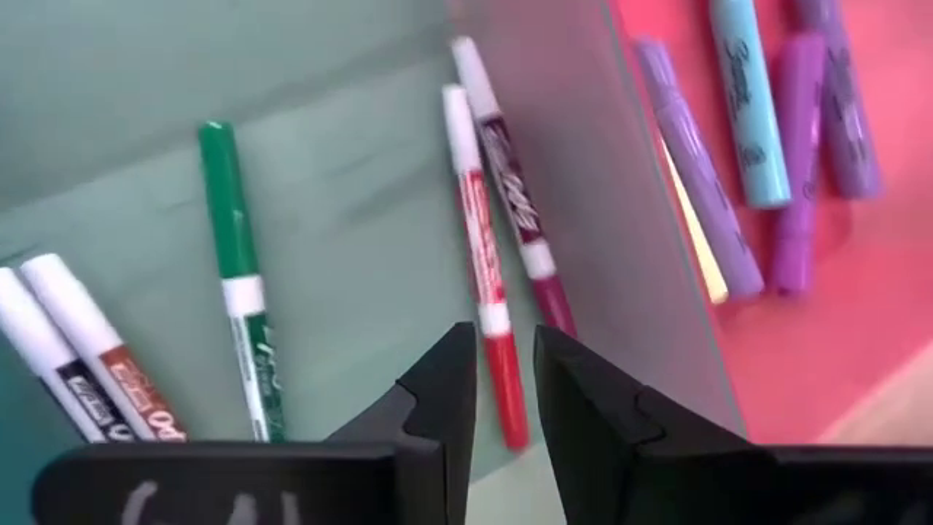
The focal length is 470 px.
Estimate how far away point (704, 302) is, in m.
0.131
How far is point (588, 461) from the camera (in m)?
0.073
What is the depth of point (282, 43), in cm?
14.5
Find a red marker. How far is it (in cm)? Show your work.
Location: (481, 263)
Opposite edges: (452, 85), (519, 451)
Apparent size = sqrt((519 - 452)**2 + (451 - 85)**2) = 372 px
Physical size ~ 13.5 cm
Distance = focal length * physical size / apparent size = 470 * 13.5 / 372 = 17.1 cm
